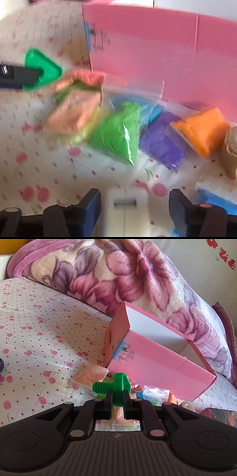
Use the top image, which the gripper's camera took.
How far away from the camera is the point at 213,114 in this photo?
217 millimetres

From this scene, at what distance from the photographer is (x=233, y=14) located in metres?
0.34

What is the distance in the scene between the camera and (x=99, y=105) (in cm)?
24.1

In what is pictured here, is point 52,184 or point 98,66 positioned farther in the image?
point 98,66

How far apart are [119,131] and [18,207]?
0.349 feet

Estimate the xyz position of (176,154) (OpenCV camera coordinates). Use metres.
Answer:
(0.051, 0.031, 0.206)

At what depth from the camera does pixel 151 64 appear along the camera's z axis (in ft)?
0.83

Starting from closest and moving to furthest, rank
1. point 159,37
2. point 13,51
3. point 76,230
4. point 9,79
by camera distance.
point 76,230, point 9,79, point 159,37, point 13,51

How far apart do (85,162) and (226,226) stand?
0.15 metres

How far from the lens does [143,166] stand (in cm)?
20.1

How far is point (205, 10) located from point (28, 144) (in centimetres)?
34.2

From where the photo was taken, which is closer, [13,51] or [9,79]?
[9,79]

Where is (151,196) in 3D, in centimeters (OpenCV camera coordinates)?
(2.5, 6.0, 17.7)

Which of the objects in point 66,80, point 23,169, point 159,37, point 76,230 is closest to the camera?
point 76,230

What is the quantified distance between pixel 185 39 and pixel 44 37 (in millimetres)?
366

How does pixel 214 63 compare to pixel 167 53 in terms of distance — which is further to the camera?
pixel 167 53

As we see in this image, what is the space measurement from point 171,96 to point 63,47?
0.26 m

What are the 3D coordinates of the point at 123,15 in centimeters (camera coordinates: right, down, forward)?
(0.4, -10.7, 23.3)

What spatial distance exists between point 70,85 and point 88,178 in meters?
0.13

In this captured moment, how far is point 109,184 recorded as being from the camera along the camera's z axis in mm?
189

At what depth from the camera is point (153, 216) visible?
16.3 cm

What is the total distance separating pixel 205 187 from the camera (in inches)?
7.00

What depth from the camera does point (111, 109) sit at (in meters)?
0.22
